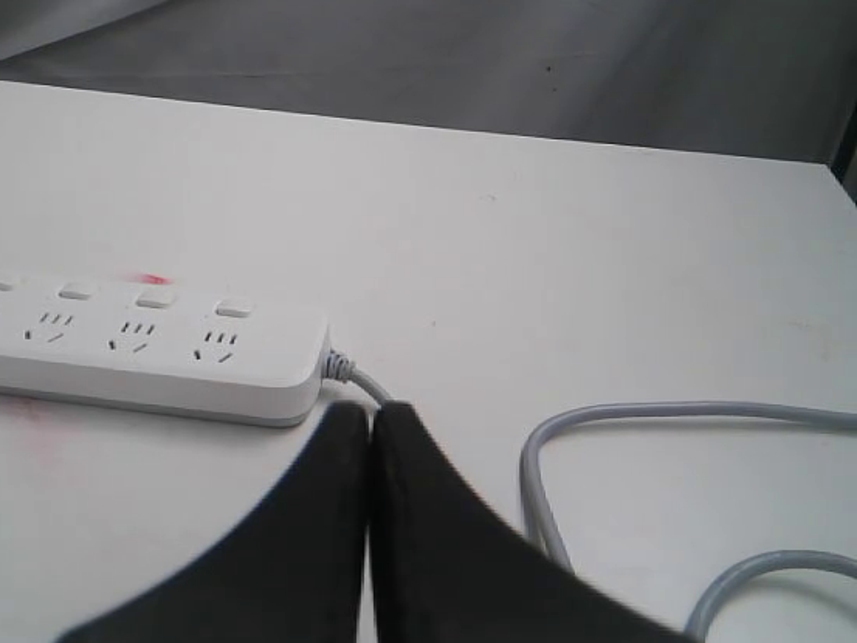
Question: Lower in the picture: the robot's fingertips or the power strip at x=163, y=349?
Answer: The robot's fingertips.

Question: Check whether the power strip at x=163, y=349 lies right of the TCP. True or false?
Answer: False.

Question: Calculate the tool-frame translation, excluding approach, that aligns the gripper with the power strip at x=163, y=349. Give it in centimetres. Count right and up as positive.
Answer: (-10, -9)

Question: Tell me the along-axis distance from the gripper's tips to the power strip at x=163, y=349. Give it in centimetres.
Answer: 24

